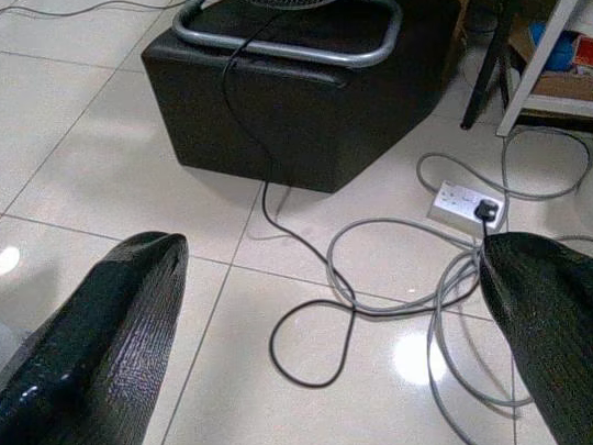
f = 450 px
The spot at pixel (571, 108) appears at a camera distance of 93 centimeters.
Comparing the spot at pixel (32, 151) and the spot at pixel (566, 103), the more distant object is the spot at pixel (32, 151).
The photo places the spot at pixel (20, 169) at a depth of 105 centimeters.
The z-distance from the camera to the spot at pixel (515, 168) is 97 centimeters.
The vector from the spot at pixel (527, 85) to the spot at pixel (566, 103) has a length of 10 centimeters.
